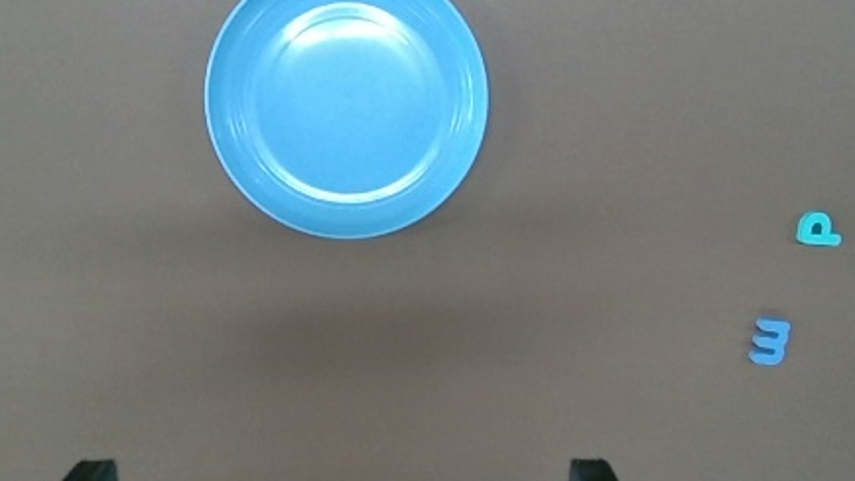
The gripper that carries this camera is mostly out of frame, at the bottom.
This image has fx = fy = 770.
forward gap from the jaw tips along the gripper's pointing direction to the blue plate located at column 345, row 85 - 16 inches
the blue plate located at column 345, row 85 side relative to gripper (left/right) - left
